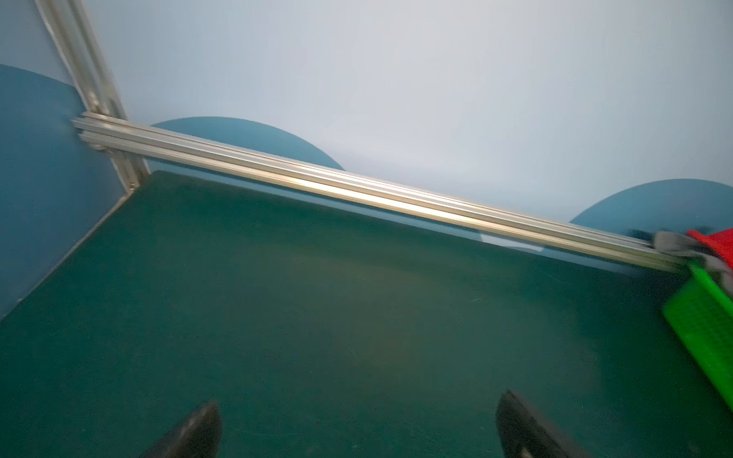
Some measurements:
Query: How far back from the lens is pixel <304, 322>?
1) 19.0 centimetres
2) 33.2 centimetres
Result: 2
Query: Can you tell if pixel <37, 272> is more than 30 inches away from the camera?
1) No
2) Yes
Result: 1
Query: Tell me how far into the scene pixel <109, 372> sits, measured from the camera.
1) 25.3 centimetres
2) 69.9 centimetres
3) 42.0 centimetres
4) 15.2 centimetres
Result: 1
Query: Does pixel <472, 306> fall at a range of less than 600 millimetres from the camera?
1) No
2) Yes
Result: 2
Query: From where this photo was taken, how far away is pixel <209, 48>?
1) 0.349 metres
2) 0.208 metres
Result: 1
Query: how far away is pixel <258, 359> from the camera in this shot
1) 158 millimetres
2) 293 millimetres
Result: 2
